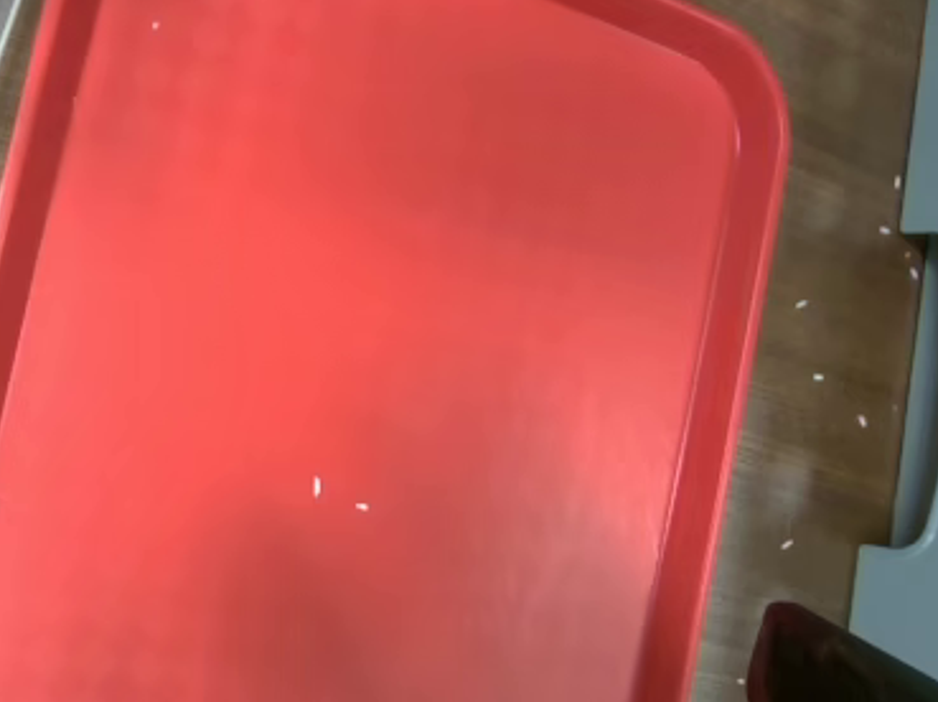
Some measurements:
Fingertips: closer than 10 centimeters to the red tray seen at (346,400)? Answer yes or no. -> no
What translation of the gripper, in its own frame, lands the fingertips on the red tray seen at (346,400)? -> 0.4 centimeters to the left / 7.9 centimeters down / 19.8 centimeters forward
